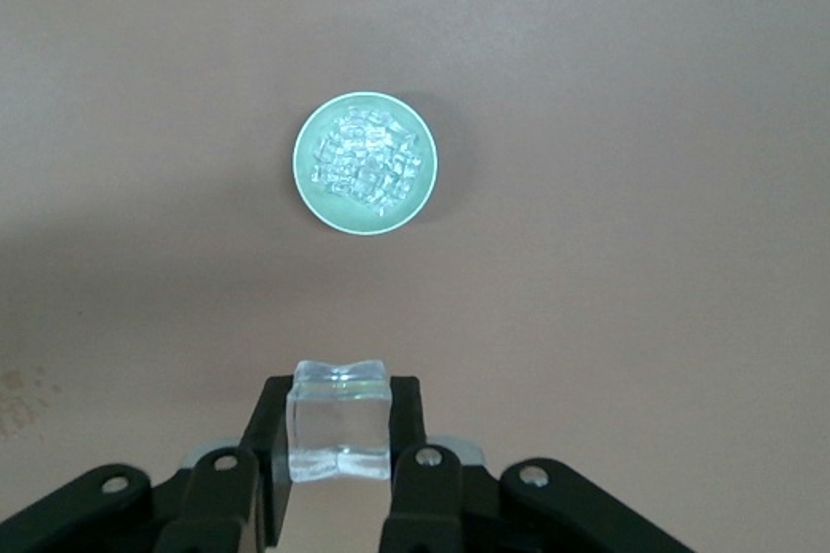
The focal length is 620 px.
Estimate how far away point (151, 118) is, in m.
0.618
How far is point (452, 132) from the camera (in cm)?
61.5
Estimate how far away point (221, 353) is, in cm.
65.8
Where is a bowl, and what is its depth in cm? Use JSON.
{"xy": [320, 201], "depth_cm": 59.5}
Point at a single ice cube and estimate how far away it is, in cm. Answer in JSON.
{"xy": [339, 418], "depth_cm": 14.5}
